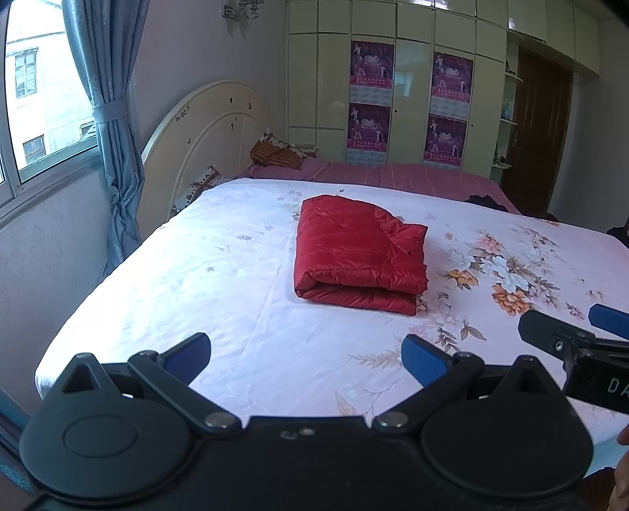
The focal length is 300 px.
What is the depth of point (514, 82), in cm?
214.0
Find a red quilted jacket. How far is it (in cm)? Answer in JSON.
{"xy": [359, 255], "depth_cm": 45.7}
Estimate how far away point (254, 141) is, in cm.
200.0
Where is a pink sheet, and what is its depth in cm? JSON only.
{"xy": [412, 177], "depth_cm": 193.5}
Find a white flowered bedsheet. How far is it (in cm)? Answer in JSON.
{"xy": [196, 282], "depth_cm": 50.9}
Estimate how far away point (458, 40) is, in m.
1.810
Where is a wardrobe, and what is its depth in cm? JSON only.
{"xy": [397, 86], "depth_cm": 226.8}
